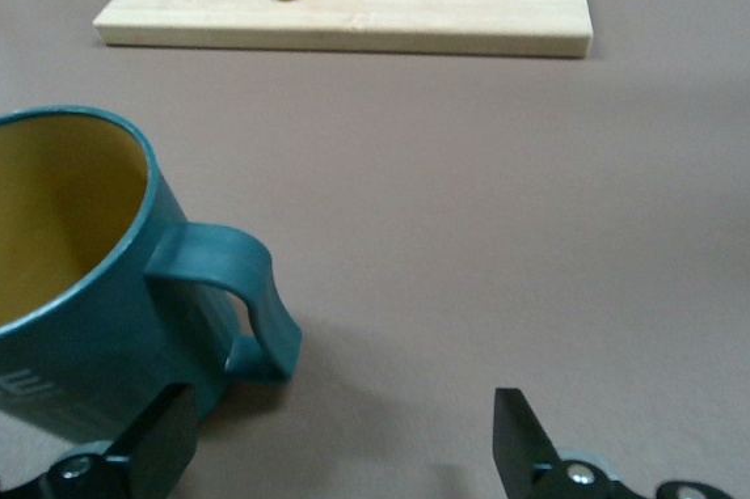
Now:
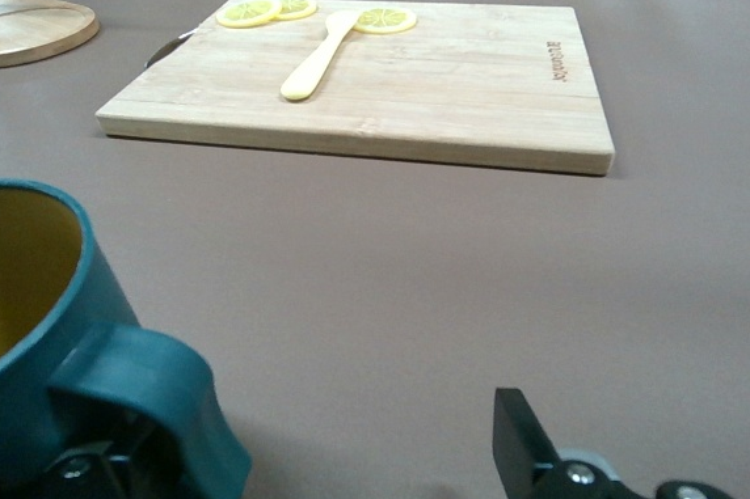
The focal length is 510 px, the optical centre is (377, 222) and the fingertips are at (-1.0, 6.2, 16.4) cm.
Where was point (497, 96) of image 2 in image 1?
out of view
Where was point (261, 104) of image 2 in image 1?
[252, 4]
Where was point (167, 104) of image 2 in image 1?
[161, 9]
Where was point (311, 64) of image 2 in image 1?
out of view
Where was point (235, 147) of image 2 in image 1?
[231, 49]
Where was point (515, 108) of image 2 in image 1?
out of view
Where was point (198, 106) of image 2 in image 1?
[192, 10]
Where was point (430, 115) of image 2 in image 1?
[417, 7]
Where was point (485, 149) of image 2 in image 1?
[471, 38]
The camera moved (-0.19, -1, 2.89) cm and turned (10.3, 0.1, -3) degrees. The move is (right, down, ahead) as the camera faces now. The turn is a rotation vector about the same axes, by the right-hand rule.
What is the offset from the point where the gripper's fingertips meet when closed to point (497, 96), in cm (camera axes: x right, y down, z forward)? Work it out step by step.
In image 1: out of view, so can't triangulate
Estimated depth ~ 33.6 cm
Right of the camera = (x - centre x) * depth / focal length = (497 - 377) * 33.6 / 510 = 7.9 cm
Down from the camera = (y - centre y) * depth / focal length = (96 - 222) * 33.6 / 510 = -8.3 cm
Offset = (right, down, depth) - fingertips = (7.9, -8.3, 33.6) - (-1.0, 6.2, 16.4) = (8.9, -14.5, 17.2) cm
Would the fingertips close on that exact spot? no
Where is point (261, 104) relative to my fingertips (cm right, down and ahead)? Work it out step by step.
In image 1: (252, 4)
Lens distortion: small
Without the rotation = (252, 4) rotated by (-10.3, -0.1, 3) degrees = (267, 100)
Shift in x = 267 - 261 = 6 px, too small to triangulate
Estimated depth ~ 33.7 cm
Right of the camera = (x - centre x) * depth / focal length = (261 - 377) * 33.7 / 510 = -7.7 cm
Down from the camera = (y - centre y) * depth / focal length = (104 - 222) * 33.7 / 510 = -7.8 cm
Offset = (right, down, depth) - fingertips = (-7.7, -7.8, 33.7) - (-1.0, 6.2, 16.4) = (-6.7, -14.0, 17.3) cm
Would the fingertips close on that exact spot? no
